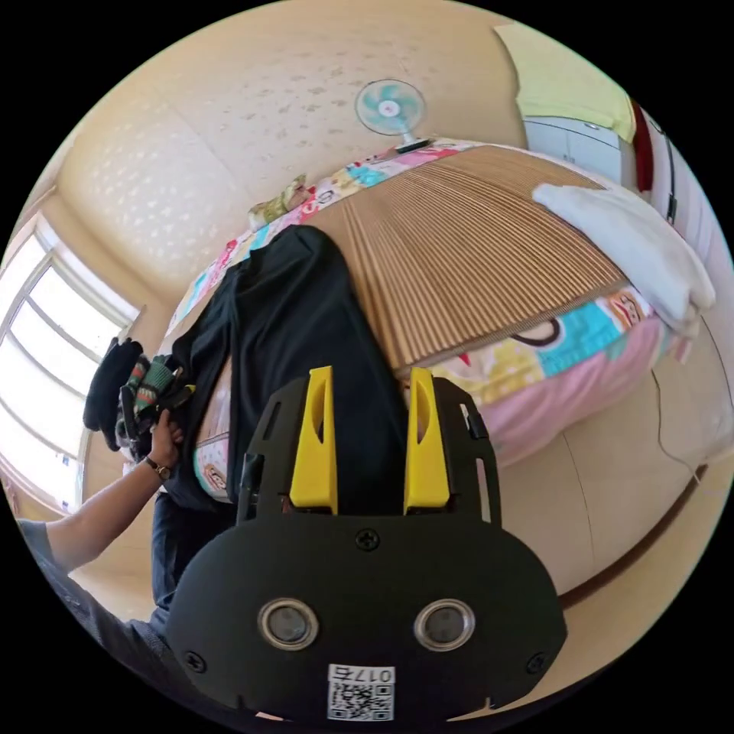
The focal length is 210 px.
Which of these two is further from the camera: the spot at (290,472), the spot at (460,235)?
the spot at (460,235)

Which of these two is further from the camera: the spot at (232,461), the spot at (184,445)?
the spot at (184,445)

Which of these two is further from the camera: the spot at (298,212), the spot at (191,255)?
the spot at (191,255)

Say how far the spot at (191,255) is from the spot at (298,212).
~47.4 in

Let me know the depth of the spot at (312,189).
~40.5 in

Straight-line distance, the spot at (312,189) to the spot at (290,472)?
~61.8 in

